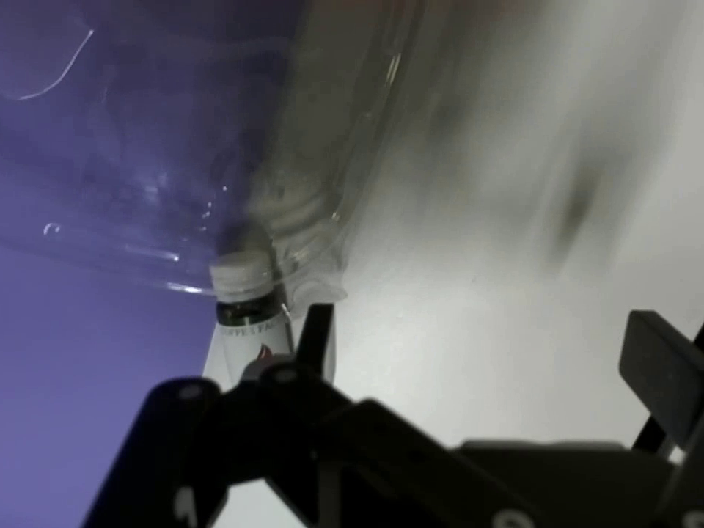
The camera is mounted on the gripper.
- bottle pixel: x=250, y=312
